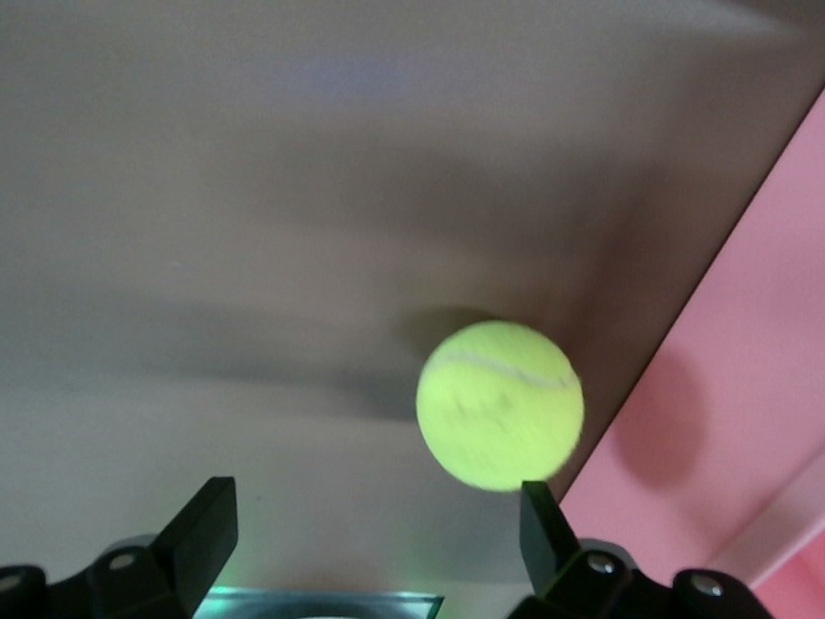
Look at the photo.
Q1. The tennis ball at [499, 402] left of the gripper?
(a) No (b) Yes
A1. (a)

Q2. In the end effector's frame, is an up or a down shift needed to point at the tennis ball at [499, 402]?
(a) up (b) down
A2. (a)

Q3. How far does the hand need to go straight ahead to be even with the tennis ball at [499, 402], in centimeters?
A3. 2.1 cm.

